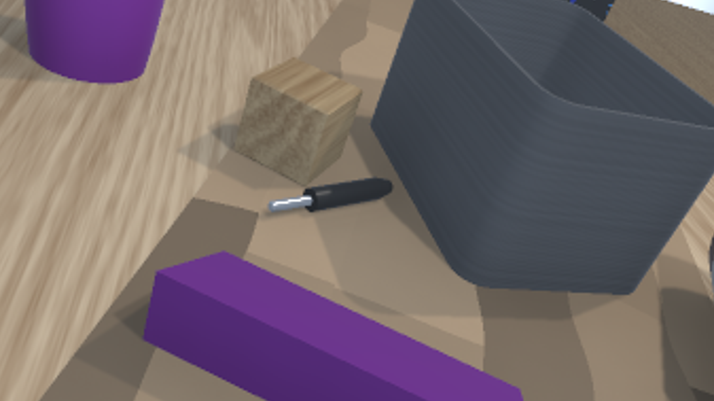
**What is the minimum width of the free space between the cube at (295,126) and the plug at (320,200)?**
8 millimetres

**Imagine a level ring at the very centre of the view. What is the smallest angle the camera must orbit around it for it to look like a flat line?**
31°

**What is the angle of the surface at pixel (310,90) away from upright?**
89°

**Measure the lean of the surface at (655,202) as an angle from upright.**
0°

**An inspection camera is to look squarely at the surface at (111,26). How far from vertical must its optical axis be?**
85°

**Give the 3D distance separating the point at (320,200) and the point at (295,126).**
31 millimetres

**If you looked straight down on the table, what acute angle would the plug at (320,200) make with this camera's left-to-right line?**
38°

